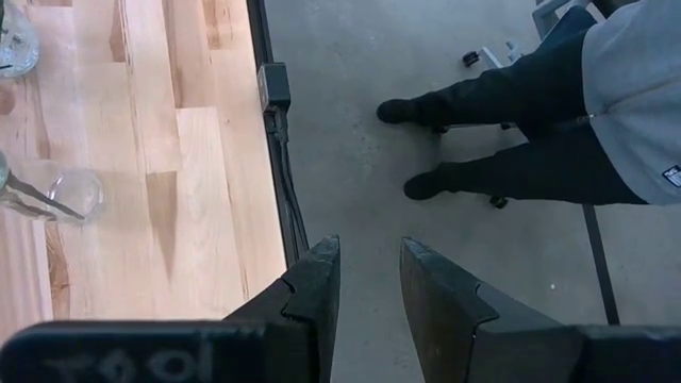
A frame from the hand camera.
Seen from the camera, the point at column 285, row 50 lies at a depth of one hundred thirty-seven centimetres.
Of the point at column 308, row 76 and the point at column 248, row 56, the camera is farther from the point at column 308, row 76.
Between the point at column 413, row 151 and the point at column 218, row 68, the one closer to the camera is the point at column 218, row 68.
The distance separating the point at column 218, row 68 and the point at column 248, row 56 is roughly four centimetres.
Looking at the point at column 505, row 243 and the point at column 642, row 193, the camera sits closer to the point at column 642, row 193.
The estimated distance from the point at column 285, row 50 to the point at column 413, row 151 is sixty-six centimetres.
